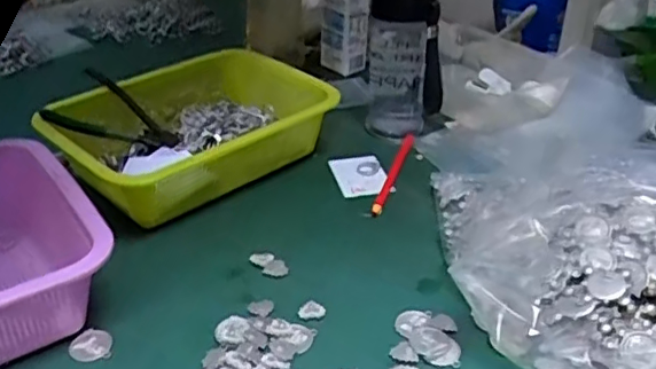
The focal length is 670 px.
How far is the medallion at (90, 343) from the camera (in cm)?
48.9
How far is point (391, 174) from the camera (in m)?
0.694
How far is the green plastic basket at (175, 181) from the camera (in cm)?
69.3
